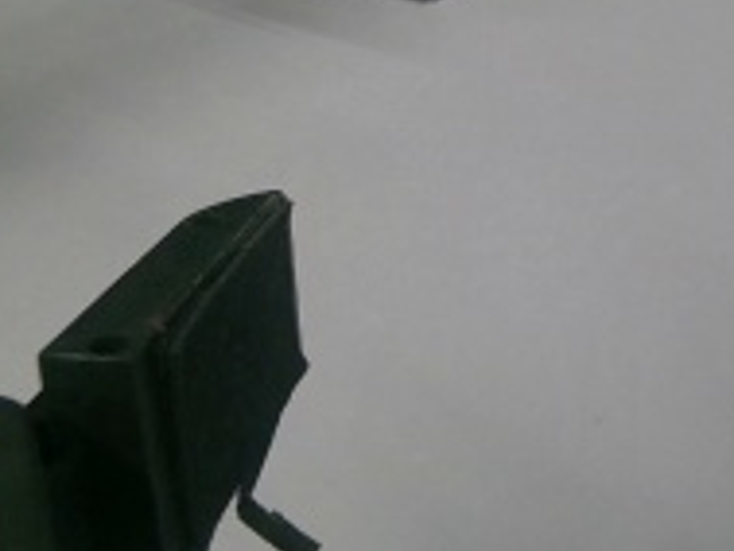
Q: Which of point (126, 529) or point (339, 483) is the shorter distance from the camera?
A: point (126, 529)
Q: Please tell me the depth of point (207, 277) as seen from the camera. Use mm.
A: 82 millimeters
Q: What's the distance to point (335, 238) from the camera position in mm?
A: 257 millimeters
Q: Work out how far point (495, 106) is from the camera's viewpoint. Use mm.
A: 284 millimeters
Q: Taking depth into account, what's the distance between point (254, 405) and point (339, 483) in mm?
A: 105 millimeters
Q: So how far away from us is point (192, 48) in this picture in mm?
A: 383 millimeters
